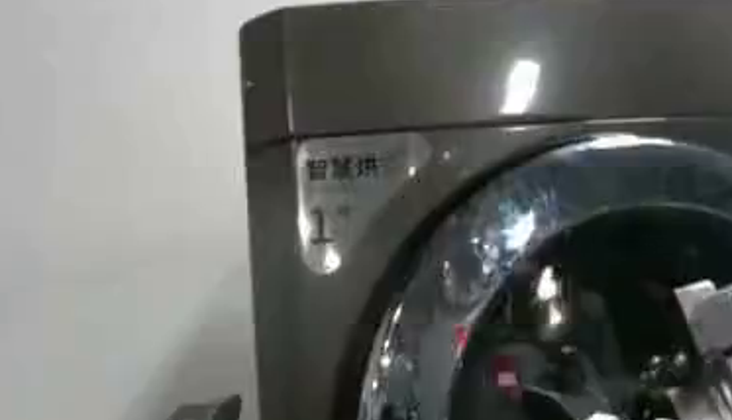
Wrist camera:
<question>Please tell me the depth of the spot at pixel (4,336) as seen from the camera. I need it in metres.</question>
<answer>I'd estimate 1.254 metres.</answer>
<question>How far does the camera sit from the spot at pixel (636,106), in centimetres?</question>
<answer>That's 61.7 centimetres.</answer>
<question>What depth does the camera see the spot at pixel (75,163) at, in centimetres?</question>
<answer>Depth: 136.1 centimetres.</answer>
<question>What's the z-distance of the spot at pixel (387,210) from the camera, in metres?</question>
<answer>Estimated at 0.558 metres.</answer>
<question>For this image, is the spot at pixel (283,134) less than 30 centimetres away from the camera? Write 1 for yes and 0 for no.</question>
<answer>0</answer>
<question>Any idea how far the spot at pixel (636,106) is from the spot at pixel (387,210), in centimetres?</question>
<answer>I'd say 26.2 centimetres.</answer>
